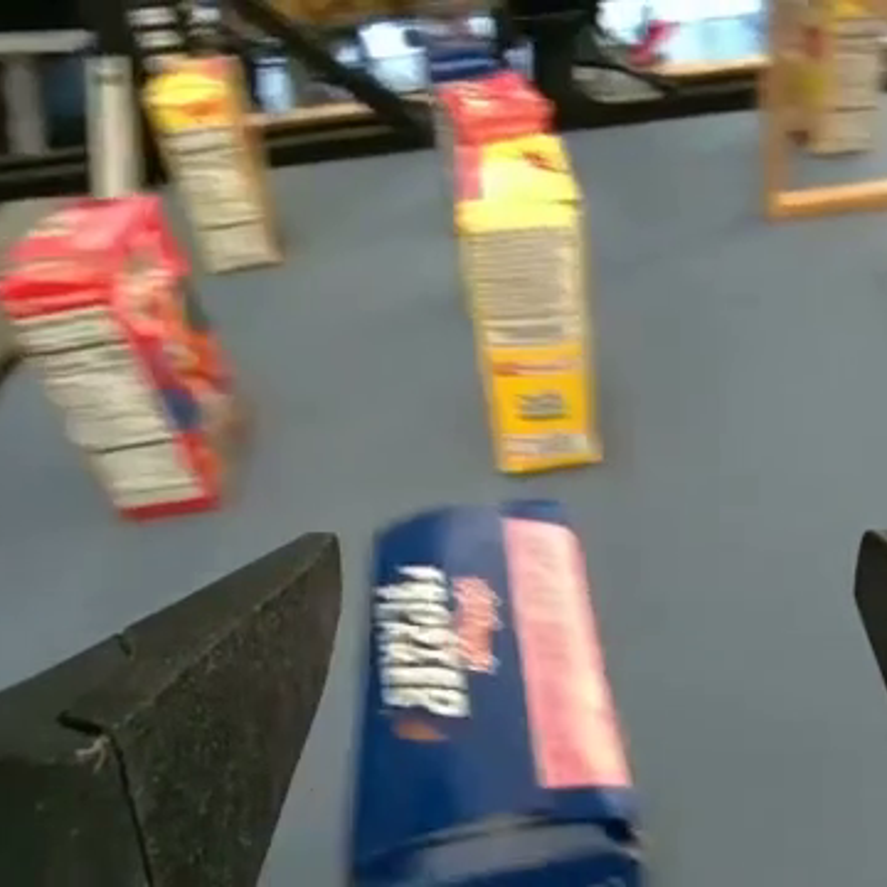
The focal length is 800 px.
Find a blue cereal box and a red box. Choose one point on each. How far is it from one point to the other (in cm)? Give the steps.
Blue cereal box: pixel (494, 797), depth ≈ 10.8 cm
Red box: pixel (117, 341), depth ≈ 30.8 cm
Gap across the image ≈ 18.1 cm
Depth gap = 30.8 - 10.8 = 20.0 cm
Distance = sqrt(gap across the image^2 + depth gap^2) = sqrt(18.1^2 + 20.0^2) = 27.0 cm
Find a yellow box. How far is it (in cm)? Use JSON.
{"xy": [516, 208], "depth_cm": 28.4}
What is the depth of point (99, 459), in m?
0.339
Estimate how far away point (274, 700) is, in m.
0.083
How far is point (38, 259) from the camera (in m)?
0.300
